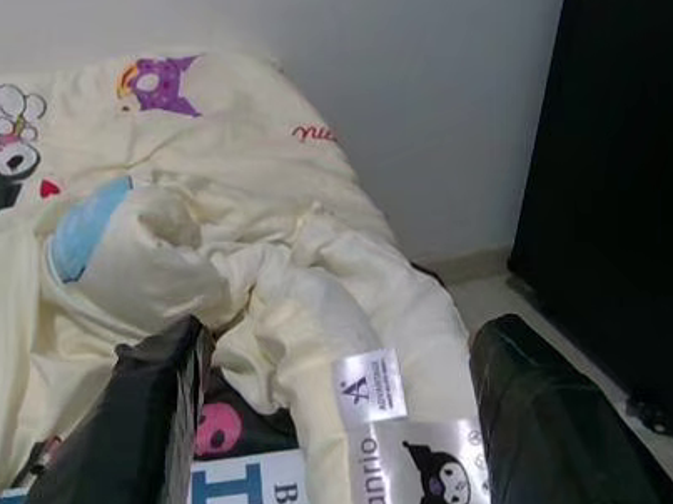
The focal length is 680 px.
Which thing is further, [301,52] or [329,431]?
[301,52]

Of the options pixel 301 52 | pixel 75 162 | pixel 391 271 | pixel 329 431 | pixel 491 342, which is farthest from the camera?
pixel 301 52

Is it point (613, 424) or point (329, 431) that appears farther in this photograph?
point (329, 431)

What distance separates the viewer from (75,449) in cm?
7.1

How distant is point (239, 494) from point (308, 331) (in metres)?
0.10

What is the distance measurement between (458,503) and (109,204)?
0.836 ft

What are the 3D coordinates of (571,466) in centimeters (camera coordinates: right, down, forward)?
(2.5, 2.3, 7.4)

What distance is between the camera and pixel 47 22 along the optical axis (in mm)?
795

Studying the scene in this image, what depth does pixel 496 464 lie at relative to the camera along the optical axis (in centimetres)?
9.7

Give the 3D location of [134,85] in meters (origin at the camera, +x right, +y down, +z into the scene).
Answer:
(-0.238, -0.196, 0.787)

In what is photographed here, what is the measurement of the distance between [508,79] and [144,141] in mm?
574

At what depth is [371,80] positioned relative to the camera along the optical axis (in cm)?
97.8

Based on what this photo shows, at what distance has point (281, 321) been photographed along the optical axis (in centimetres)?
39.0

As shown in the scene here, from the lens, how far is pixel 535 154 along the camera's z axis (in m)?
1.13

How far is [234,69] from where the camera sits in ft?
2.67

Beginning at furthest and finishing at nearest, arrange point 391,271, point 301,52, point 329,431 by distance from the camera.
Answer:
point 301,52 → point 391,271 → point 329,431

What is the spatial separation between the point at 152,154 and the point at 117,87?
12.9cm

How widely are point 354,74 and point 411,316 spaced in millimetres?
638

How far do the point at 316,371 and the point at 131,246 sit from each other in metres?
0.13

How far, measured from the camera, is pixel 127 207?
1.287 ft

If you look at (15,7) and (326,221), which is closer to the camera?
(326,221)

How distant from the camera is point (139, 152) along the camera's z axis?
71.6cm

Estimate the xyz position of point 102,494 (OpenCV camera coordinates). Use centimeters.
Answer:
(-2.3, 2.4, 6.5)
